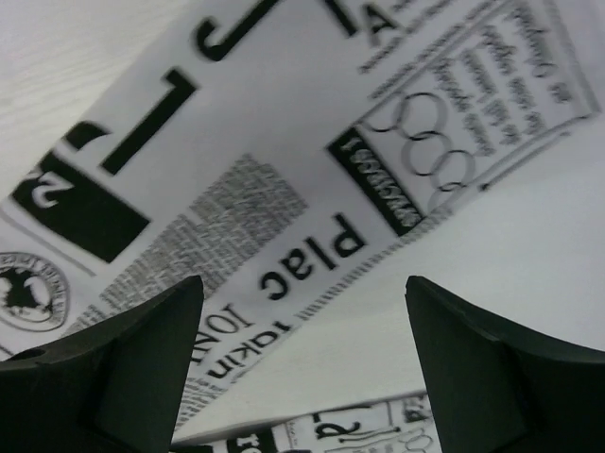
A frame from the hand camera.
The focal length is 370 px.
distance from camera to the point at (x=283, y=316) (mm) ... 204
the point at (x=391, y=60) distance from viewpoint (mm) ... 149
the point at (x=181, y=193) camera range (mm) ... 168
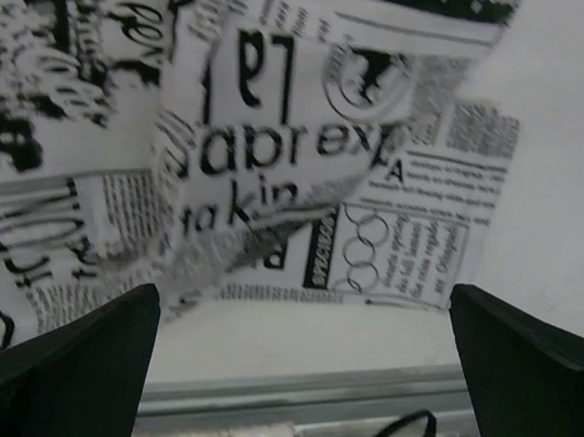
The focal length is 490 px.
distance from camera to the point at (x=439, y=0) (mm) ... 222
the point at (x=88, y=245) distance from viewpoint (mm) ... 250
the point at (x=258, y=342) camera range (mm) ... 329
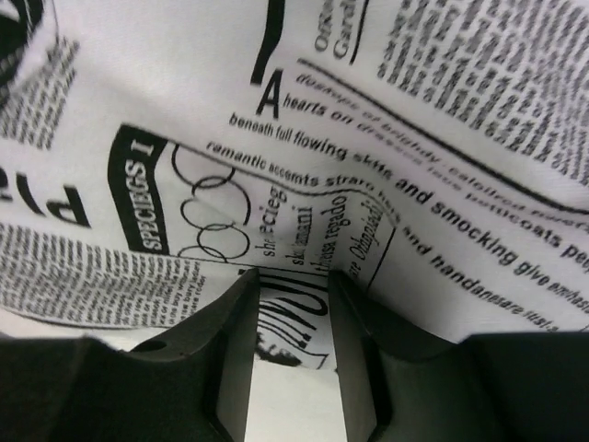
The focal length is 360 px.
distance from camera to the point at (x=380, y=317) (mm) ... 92
the point at (x=190, y=385) distance from viewpoint (mm) ... 56
the point at (x=352, y=289) camera range (mm) ... 117
